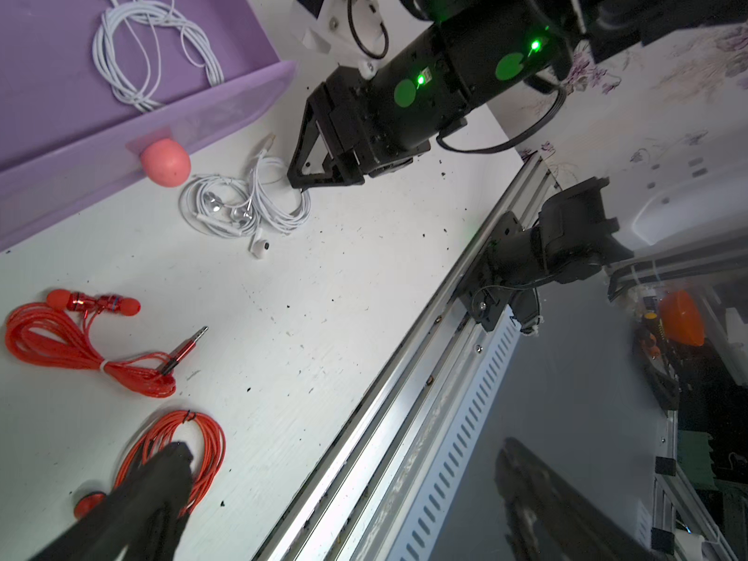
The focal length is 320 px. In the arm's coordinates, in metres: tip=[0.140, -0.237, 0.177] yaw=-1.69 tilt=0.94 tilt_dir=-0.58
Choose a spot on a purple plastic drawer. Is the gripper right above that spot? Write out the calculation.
Purple plastic drawer: pixel (23, 143)
Going straight down, the gripper lands at: (226, 419)
Gap right in the picture: about -0.125 m
Gap up in the picture: about 0.128 m
Picture right, in the arm's axes = (cos(yaw), sin(yaw)) = (cos(-1.69), sin(-1.69)) = (-0.119, -0.993)
Picture up, in the arm's axes = (-sin(yaw), cos(yaw)) = (0.993, -0.119)
Move = gap right * picture right + gap up * picture up = -0.125 * (-0.119, -0.993) + 0.128 * (0.993, -0.119) = (0.142, 0.109) m
Goal = tip + move = (0.140, -0.237) + (0.142, 0.109) = (0.282, -0.128) m
Distance to move = sqrt(0.142^2 + 0.109^2) = 0.179 m
Lined up (within 0.02 m)? 0.179 >= 0.02, so no
